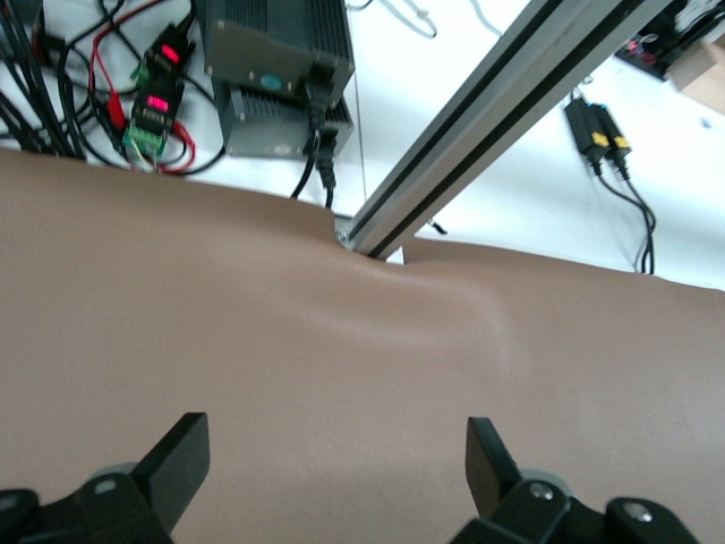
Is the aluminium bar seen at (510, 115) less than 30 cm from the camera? yep
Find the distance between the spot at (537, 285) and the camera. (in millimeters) about 511 mm
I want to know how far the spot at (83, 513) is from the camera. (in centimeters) about 9.6 cm
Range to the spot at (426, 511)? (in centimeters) about 35.2 cm
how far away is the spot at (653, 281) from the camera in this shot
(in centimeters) about 60.9 cm
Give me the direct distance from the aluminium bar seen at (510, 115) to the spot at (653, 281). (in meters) about 0.491 m
